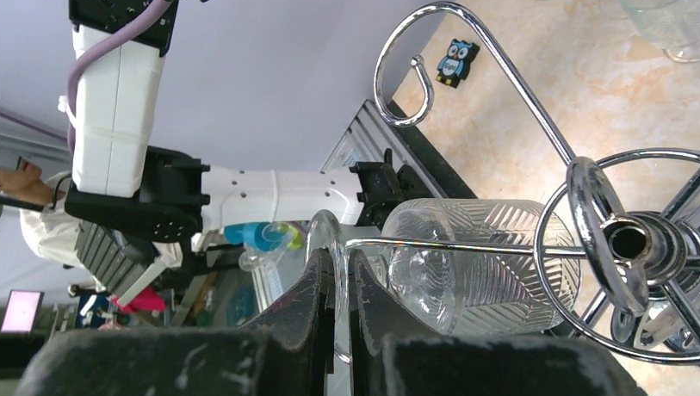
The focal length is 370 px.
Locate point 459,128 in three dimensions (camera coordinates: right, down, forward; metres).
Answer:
(0.168, -0.106, 0.572)

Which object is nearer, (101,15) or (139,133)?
(101,15)

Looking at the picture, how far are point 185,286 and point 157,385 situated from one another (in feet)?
11.996

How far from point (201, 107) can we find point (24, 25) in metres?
0.248

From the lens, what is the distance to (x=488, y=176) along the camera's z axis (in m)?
0.514

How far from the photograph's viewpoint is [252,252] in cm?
97.1

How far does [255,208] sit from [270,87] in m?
0.355

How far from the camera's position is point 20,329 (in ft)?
9.754

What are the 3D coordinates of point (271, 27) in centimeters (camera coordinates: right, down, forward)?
(-13.0, -28.4, 62.1)

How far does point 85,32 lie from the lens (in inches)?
9.32

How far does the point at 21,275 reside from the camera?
3071 mm

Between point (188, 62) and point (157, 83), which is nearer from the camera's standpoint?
point (157, 83)

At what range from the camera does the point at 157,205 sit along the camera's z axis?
0.344 metres

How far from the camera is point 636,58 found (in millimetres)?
396

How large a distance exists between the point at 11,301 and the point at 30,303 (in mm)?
122

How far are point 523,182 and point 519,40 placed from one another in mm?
207

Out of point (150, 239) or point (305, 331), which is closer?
point (305, 331)

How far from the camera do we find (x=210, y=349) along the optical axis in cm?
3.2

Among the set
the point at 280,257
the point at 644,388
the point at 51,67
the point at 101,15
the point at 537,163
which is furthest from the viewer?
the point at 280,257

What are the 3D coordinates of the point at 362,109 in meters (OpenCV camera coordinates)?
(0.025, -0.185, 0.784)

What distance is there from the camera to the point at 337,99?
29.69 inches

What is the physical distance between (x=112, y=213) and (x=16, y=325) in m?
3.756

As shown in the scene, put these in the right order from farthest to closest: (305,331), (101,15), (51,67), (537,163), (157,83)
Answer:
(51,67), (537,163), (157,83), (101,15), (305,331)
